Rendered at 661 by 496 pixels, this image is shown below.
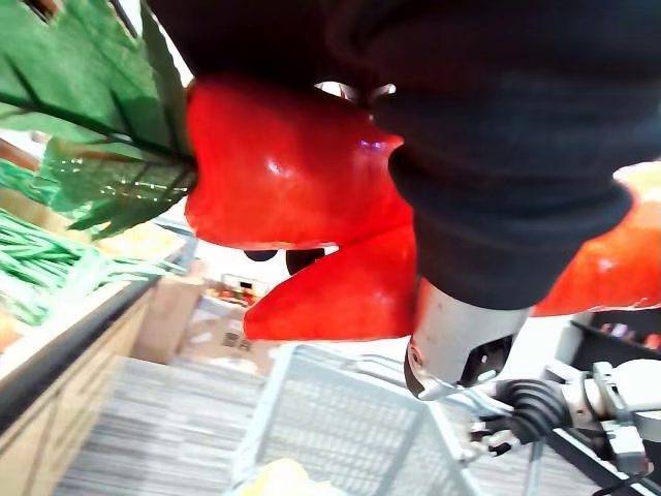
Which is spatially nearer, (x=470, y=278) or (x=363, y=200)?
(x=470, y=278)

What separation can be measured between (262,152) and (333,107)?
0.086 ft

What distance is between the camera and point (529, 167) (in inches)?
2.06

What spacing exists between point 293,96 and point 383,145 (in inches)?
1.19

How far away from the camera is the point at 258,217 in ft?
0.29

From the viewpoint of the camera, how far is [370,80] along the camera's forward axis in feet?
0.29

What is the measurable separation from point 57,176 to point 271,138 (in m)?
0.05

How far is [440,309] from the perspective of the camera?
88mm

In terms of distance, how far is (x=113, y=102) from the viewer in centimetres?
7.2

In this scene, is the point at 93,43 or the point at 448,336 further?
the point at 448,336

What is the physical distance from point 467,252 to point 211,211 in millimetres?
66

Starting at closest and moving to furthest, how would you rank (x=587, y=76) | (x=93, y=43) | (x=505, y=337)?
(x=587, y=76) < (x=93, y=43) < (x=505, y=337)

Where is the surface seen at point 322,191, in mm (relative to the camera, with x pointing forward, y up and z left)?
(92, 20, 5)

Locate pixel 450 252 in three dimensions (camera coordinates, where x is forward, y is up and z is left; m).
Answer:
(0.074, 0.001, -0.026)

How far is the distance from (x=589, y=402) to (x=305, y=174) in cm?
42.7

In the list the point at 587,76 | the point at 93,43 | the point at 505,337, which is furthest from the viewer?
the point at 505,337

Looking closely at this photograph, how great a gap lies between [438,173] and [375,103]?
2.0 cm

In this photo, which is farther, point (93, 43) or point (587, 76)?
point (93, 43)

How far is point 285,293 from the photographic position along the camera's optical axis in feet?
0.38

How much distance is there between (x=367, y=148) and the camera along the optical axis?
9.5 centimetres

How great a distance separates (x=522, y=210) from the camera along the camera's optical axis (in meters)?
0.06

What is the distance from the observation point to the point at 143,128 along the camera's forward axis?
0.252ft

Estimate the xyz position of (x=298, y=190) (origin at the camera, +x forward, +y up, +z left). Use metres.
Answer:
(0.089, 0.019, 0.012)
